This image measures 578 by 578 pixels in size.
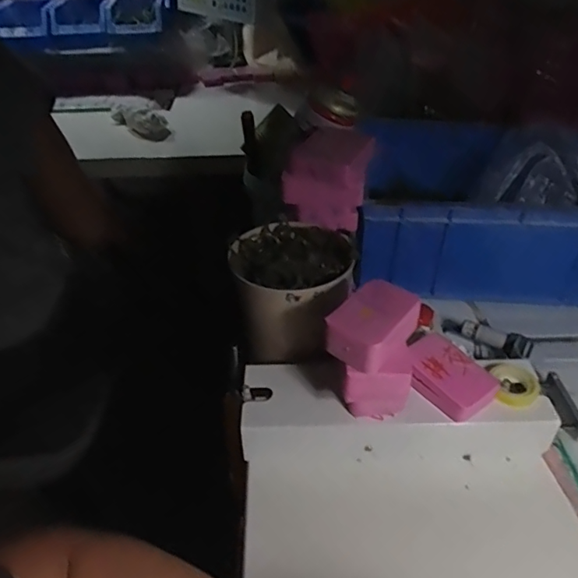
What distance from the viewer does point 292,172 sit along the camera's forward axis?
1.604 feet

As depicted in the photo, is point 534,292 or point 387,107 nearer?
point 534,292

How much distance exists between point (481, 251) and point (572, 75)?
713 mm

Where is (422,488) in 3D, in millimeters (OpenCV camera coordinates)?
(107, 160, 417)

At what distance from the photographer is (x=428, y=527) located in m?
0.393

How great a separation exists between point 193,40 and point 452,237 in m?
1.050

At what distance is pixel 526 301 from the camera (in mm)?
591

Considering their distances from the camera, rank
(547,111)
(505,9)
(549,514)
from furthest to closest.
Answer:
(505,9) → (547,111) → (549,514)

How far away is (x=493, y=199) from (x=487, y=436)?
27.4cm

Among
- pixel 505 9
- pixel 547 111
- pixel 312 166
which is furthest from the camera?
pixel 505 9

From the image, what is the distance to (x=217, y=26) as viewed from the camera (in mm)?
1336

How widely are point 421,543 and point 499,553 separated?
0.184 ft

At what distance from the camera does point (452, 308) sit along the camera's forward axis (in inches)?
23.15

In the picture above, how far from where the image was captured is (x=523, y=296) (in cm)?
58.7

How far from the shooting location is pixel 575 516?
39.5 cm

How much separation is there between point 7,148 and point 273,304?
0.453m

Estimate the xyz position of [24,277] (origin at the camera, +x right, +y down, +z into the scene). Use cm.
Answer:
(-41.4, -1.8, 81.5)

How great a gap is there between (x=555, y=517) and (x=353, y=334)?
0.698 feet

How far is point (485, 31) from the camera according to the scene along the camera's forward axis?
119.2 centimetres

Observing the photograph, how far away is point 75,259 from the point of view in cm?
82.4

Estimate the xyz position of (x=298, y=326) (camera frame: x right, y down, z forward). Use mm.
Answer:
(9, 33, 460)

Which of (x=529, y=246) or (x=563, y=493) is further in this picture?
(x=529, y=246)

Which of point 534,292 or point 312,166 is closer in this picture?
point 312,166
